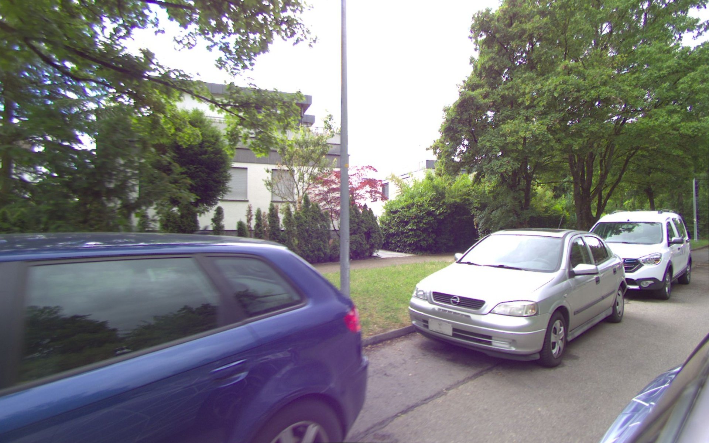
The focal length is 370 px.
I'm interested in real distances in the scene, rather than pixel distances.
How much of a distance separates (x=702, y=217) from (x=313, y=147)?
3284 cm

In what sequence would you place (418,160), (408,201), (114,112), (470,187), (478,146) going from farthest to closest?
(418,160) → (470,187) → (408,201) → (478,146) → (114,112)

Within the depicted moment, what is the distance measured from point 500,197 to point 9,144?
14362 millimetres

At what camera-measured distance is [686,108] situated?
11435 mm

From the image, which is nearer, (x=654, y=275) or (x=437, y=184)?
(x=654, y=275)

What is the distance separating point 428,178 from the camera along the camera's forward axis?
54.9 ft

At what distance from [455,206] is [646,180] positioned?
11.3 metres

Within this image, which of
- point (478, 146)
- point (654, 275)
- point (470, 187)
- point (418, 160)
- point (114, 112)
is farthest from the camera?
point (418, 160)

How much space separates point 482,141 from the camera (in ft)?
38.2

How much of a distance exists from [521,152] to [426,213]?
4889mm

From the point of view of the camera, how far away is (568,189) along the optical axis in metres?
31.9

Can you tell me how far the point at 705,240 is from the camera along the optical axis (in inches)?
936

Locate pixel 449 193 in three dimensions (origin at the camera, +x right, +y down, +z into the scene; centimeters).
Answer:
(432, -99, 1582)

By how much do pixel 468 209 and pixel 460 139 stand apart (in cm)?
624

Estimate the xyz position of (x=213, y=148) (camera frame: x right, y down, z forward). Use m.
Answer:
(-3.80, -1.84, 10.22)

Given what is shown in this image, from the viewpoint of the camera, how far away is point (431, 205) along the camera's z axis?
16.4 meters

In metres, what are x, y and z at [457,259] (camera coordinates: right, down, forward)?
(1.56, 0.59, 5.28)

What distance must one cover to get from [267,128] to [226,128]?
1500mm

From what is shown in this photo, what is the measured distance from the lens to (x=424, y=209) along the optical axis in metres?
16.0

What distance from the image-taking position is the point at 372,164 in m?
14.8

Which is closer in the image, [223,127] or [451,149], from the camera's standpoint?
[223,127]

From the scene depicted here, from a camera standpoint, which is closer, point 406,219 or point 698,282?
point 698,282

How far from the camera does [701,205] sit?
1133 inches
